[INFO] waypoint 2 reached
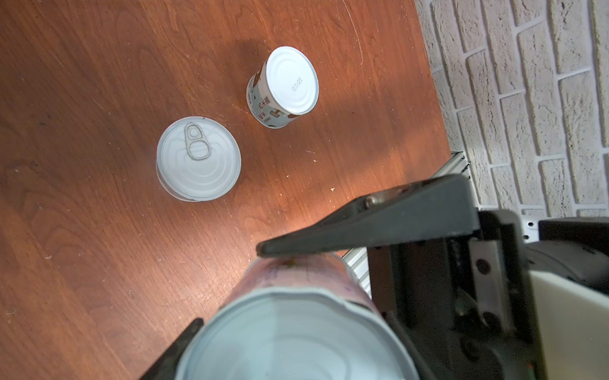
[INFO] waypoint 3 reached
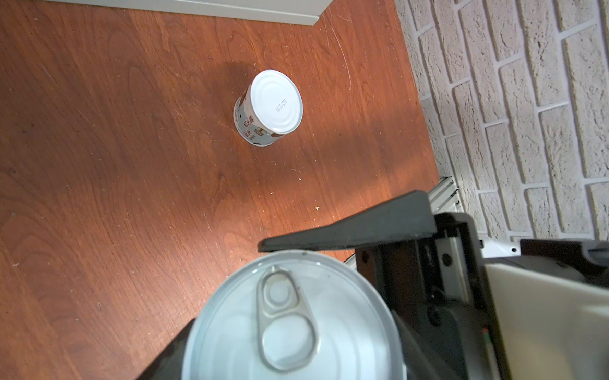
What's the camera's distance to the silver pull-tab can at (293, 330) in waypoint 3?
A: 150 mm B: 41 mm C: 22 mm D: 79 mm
D: 79 mm
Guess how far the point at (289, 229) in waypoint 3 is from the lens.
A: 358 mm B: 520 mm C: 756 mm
A: 358 mm
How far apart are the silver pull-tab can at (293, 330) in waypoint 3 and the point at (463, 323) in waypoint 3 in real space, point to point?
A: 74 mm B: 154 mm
A: 74 mm
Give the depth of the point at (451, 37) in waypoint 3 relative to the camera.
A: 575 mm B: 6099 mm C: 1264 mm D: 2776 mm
A: 575 mm
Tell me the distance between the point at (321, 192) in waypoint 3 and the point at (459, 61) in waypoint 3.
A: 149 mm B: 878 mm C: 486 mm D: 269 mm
C: 486 mm
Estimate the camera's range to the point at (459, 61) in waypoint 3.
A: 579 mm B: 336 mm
A: 579 mm
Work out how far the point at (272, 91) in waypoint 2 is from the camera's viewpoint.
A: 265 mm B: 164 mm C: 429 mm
A: 265 mm
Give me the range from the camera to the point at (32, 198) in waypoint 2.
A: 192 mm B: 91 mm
A: 192 mm
